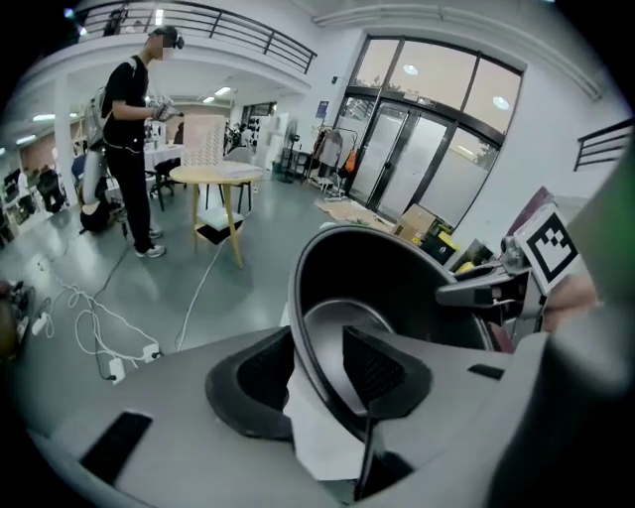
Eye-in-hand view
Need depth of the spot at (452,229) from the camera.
88.7 in
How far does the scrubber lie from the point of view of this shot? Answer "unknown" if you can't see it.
unknown
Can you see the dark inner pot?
Yes
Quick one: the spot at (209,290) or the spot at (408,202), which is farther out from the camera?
The spot at (408,202)
